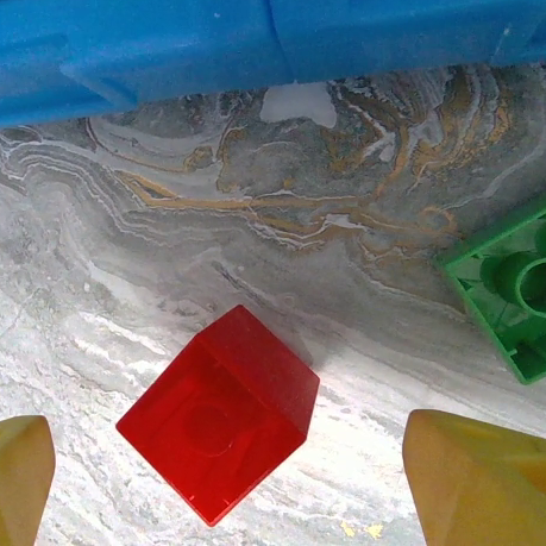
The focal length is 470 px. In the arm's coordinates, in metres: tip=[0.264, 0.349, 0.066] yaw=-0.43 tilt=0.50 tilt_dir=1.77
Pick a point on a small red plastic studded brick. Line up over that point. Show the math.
Small red plastic studded brick: pixel (226, 412)
Going straight down, the gripper lands at: (240, 422)
Offset right in the picture ≈ -0.003 m
Offset up in the picture ≈ 0.002 m
Picture right, in the arm's axes = (cos(yaw), sin(yaw)) = (cos(-0.43), sin(-0.43)) = (0.909, -0.417)
Picture up, in the arm's axes = (-sin(yaw), cos(yaw)) = (0.417, 0.909)
Move = offset right × picture right + offset up × picture up = -0.003 × (0.909, -0.417) + 0.002 × (0.417, 0.909) = (-0.002, 0.003) m
Goal = tip + move = (0.264, 0.349) + (-0.002, 0.003) = (0.262, 0.352) m
Length of the move = √((-0.002)² + 0.003²) = 0.004 m
Lined up before moving (within 0.02 m)? 0.004 < 0.02, so yes
